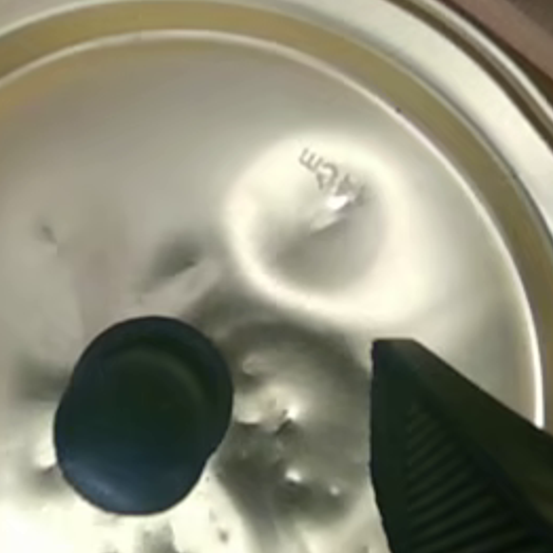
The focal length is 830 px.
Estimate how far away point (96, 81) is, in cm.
15.5
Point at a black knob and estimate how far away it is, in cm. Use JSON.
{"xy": [146, 414], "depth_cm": 11.9}
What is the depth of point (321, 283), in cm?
14.6
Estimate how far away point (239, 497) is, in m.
0.14
